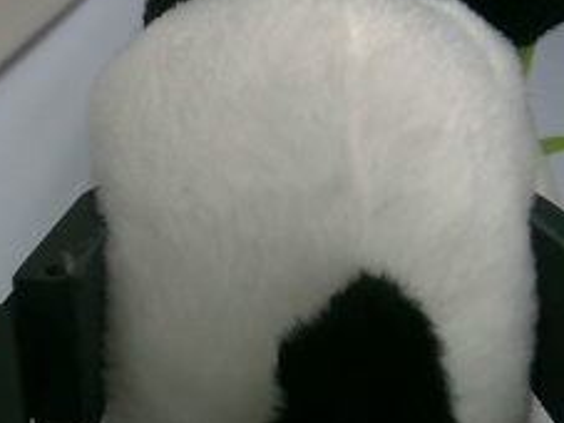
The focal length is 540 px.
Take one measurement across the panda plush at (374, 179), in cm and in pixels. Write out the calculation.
Physical span: about 6.9 cm
Endpoints: (99, 173), (533, 183)
Span in pixels = sqrt((533 - 99)^2 + (183 - 173)^2) = 434 px
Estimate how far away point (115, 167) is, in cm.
8.3
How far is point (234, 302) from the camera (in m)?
0.077
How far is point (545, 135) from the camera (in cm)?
25.3
